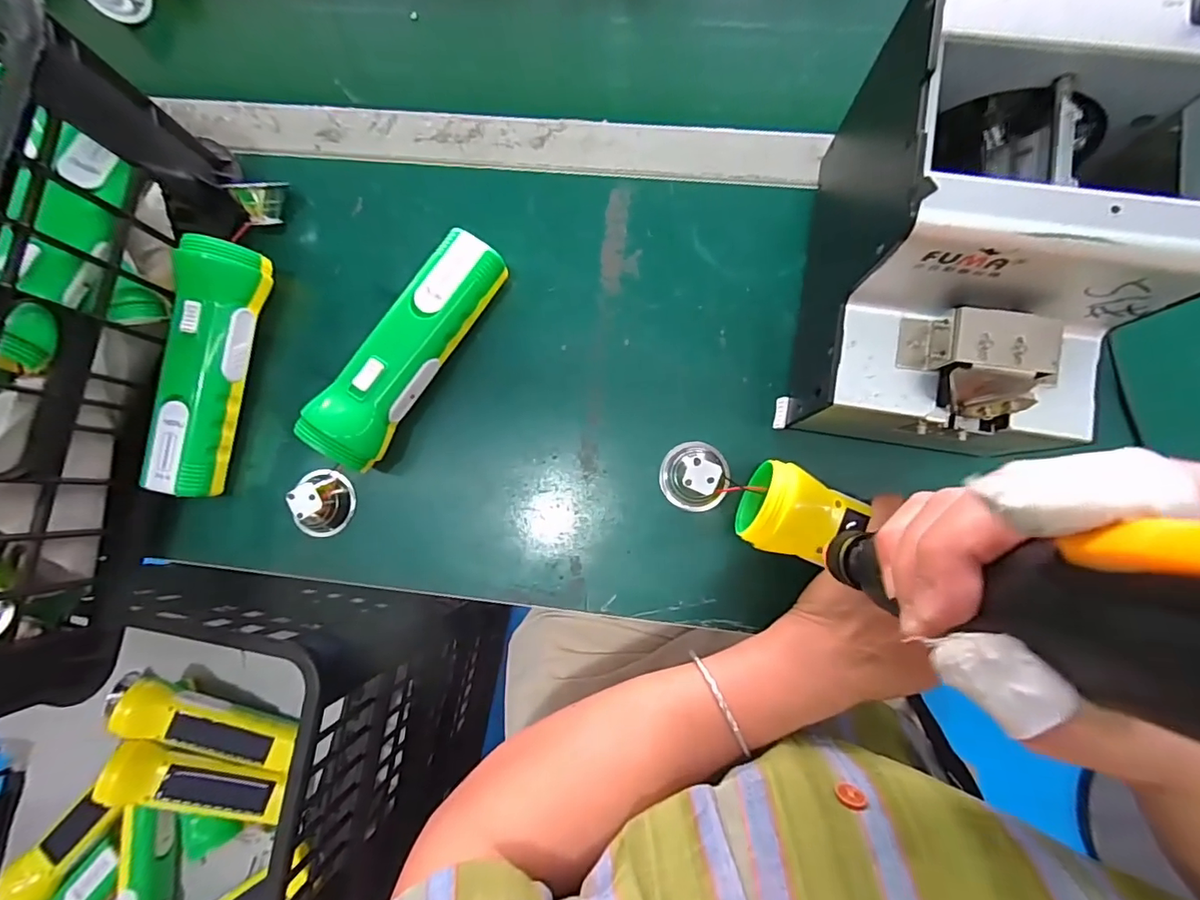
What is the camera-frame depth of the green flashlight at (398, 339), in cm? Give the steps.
Edges: (493, 248), (322, 455)
Real size across the line of sight ~ 17.2 cm
Size in pixels = sqrt((493 - 322)**2 + (455 - 248)**2) = 268 px
Focal length ~ 520 px
Depth = focal length * real size / size in pixels = 520 * 17.2 / 268 = 33.4 cm
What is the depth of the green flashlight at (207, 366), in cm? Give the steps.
Edges: (227, 241), (190, 497)
Real size across the line of sight ~ 17.1 cm
Size in pixels = sqrt((227 - 190)**2 + (497 - 241)**2) = 259 px
Depth = focal length * real size / size in pixels = 520 * 17.1 / 259 = 34.3 cm
